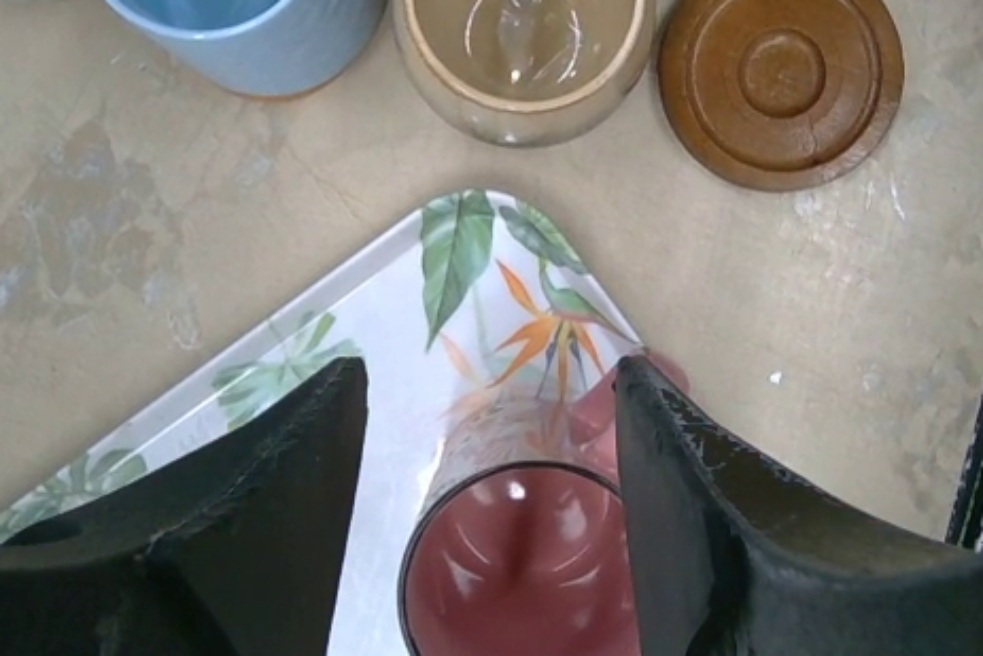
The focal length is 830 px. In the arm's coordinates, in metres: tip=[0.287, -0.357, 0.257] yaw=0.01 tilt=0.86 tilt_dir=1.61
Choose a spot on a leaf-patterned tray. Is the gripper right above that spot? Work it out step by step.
Leaf-patterned tray: at (470, 304)
Spot straight below the gripper: (529, 307)
Gap right in the image ≈ -0.028 m
Gap up in the image ≈ 0.002 m
Image right, in the arm's axes = (cos(yaw), sin(yaw)) = (cos(0.01), sin(0.01)) = (1.000, 0.010)
Image up, in the arm's axes = (-sin(yaw), cos(yaw)) = (-0.010, 1.000)
Move = gap right × image right + gap up × image up = -0.028 × (1.000, 0.010) + 0.002 × (-0.010, 1.000) = (-0.028, 0.002) m
New position = tip + move = (0.287, -0.357) + (-0.028, 0.002) = (0.259, -0.355) m
Length of the move = √((-0.028)² + 0.002²) = 0.028 m
Lined up (within 0.02 m)? 0.028 ≥ 0.02, so no
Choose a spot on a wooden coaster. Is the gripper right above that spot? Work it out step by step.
Wooden coaster: at (782, 49)
Spot straight below the gripper: (529, 307)
Gap right in the image ≈ 0.114 m
Gap up in the image ≈ 0.117 m
Image right, in the arm's axes = (cos(yaw), sin(yaw)) = (cos(0.01), sin(0.01)) = (1.000, 0.010)
Image up, in the arm's axes = (-sin(yaw), cos(yaw)) = (-0.010, 1.000)
Move = gap right × image right + gap up × image up = 0.114 × (1.000, 0.010) + 0.117 × (-0.010, 1.000) = (0.113, 0.118) m
New position = tip + move = (0.287, -0.357) + (0.113, 0.118) = (0.400, -0.239) m
Length of the move = √(0.113² + 0.118²) = 0.163 m
Lined up (within 0.02 m)? 0.163 ≥ 0.02, so no
